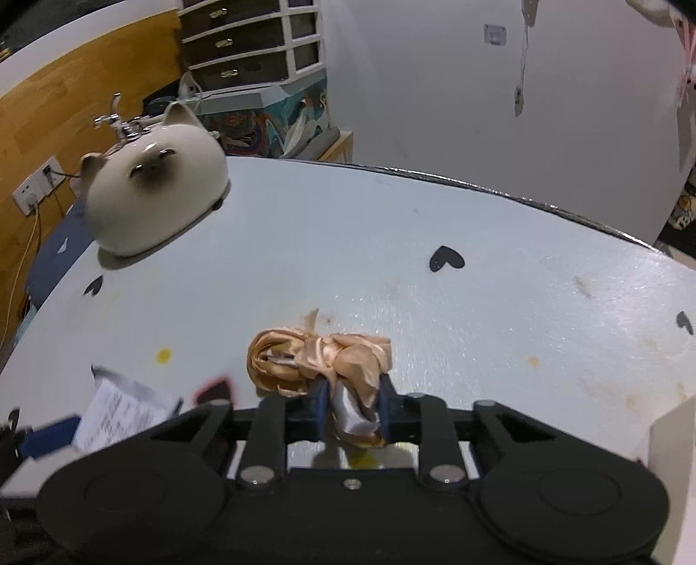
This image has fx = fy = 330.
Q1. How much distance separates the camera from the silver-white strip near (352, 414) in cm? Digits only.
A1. 13.3

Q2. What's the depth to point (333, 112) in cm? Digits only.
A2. 89.1

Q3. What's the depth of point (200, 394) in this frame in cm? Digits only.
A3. 19.3

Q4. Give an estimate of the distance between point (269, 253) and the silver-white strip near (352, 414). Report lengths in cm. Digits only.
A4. 17.7

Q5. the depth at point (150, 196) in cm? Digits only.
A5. 25.2

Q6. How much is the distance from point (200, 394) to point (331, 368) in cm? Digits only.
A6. 10.9

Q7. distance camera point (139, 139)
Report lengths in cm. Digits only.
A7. 23.7

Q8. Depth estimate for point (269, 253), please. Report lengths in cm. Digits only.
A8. 26.8

